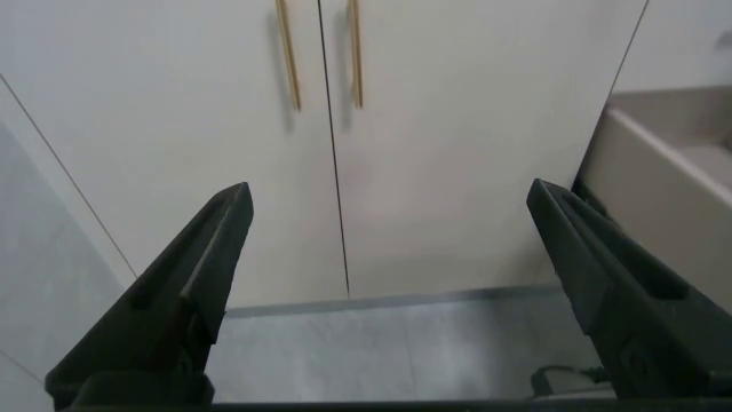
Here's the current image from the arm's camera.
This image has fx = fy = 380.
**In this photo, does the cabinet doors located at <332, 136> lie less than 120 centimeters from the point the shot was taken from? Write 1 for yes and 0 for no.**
1

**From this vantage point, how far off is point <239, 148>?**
53.9 centimeters

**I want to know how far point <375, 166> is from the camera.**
58.8 centimeters

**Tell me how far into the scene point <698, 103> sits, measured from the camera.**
60.3 centimeters

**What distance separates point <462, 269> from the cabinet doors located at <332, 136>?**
42.0 centimeters

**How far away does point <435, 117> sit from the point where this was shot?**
54.0 centimeters

